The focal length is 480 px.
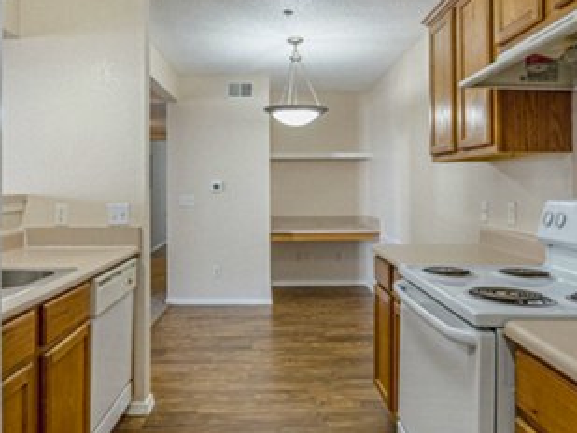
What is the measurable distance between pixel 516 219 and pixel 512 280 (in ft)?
2.86

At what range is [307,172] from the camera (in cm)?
595

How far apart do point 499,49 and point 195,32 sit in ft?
7.62

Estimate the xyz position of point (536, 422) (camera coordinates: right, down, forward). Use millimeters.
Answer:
(547, 451, 1107)

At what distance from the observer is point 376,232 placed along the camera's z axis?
5261 millimetres

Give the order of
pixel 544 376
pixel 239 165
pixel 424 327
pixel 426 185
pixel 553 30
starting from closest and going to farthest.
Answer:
pixel 544 376, pixel 553 30, pixel 424 327, pixel 426 185, pixel 239 165

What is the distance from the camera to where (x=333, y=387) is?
120 inches

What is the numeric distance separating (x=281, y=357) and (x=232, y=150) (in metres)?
2.30

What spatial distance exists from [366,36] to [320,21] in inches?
21.1

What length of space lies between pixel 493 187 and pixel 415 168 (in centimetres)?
141

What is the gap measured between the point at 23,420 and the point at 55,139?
5.22ft

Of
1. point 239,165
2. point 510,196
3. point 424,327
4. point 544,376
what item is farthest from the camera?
point 239,165

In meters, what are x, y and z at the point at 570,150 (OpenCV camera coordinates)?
(1.18, -0.28, 2.03)

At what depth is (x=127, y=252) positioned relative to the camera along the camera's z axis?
8.21 feet

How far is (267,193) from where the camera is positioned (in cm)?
501

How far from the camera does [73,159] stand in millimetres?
2610

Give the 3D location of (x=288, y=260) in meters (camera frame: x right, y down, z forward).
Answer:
(-0.01, 0.52, 5.90)

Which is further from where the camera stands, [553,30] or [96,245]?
[96,245]

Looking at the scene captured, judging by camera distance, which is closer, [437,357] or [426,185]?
[437,357]

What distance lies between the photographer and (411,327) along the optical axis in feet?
5.77

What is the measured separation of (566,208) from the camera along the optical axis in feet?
5.98

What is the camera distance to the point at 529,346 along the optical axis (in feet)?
3.65
